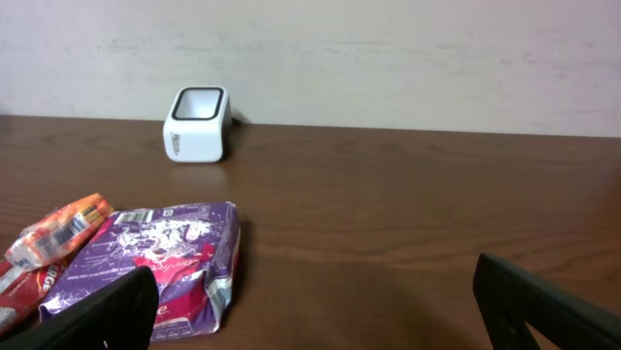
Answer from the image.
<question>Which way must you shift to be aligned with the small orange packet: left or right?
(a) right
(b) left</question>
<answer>b</answer>
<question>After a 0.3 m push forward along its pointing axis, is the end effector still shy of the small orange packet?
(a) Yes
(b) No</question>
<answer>b</answer>
